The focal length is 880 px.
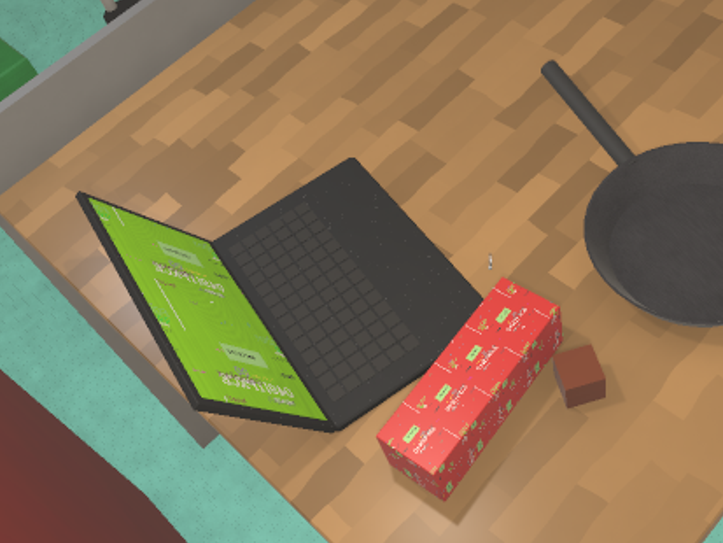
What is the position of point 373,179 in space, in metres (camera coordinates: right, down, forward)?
(0.015, -0.115, 1.090)

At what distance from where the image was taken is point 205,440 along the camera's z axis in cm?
188.7

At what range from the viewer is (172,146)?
122.6cm

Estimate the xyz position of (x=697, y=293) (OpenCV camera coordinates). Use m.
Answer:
(0.353, 0.023, 0.906)

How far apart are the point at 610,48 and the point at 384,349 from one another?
52.7 cm

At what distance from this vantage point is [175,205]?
3.799 feet

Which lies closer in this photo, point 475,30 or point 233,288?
point 233,288

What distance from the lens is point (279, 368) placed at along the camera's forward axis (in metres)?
0.92

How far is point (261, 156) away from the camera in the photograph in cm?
117.5

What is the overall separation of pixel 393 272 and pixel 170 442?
43.02 inches

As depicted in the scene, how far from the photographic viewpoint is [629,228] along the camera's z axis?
0.97 m

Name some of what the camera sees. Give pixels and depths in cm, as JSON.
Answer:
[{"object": "laptop", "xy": [293, 302], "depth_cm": 100.9}, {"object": "cube", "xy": [578, 375], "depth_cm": 84.5}, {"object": "box", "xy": [471, 387], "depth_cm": 83.2}, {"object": "pan", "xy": [695, 225], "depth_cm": 95.5}]

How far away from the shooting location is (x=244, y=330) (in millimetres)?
943

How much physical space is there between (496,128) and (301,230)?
28.1 centimetres

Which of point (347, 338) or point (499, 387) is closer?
point (499, 387)

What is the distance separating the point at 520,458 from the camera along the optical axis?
85.4cm

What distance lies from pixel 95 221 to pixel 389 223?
0.33m

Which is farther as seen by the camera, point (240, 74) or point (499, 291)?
point (240, 74)
